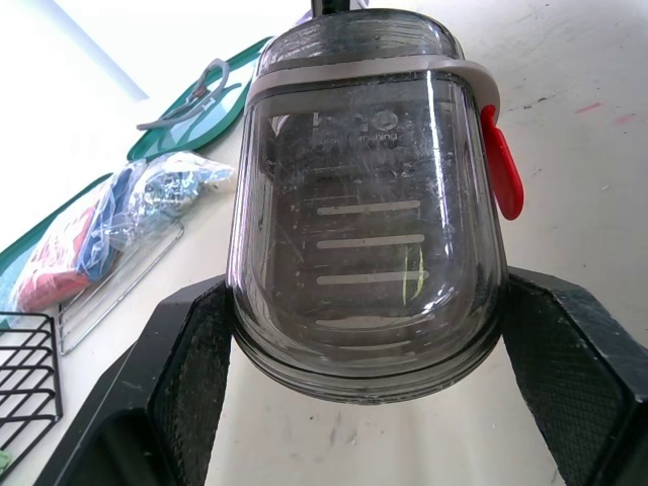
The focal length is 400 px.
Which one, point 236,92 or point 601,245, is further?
point 236,92

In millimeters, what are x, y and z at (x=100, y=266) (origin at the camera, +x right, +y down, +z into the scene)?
(-224, 23, 393)

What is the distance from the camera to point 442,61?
0.098m

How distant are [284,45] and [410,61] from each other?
3.8 centimetres

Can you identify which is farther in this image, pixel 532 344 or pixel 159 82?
pixel 159 82

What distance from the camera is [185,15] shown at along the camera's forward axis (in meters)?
0.789

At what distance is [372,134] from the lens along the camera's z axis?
95mm

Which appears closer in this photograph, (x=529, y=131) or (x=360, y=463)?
(x=360, y=463)

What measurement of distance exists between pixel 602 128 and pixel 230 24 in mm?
792

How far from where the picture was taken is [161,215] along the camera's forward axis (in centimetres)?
38.3

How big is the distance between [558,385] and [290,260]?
0.057 m

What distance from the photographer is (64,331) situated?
1.294 ft

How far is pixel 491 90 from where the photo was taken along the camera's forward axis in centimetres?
10.1

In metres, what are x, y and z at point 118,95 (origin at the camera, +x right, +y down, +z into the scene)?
(-0.480, -0.343, 0.914)

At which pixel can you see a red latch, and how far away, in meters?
(503, 162), 0.099 meters

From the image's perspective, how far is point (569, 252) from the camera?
0.161 meters

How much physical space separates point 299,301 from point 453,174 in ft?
0.145

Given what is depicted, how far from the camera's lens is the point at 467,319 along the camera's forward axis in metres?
0.080
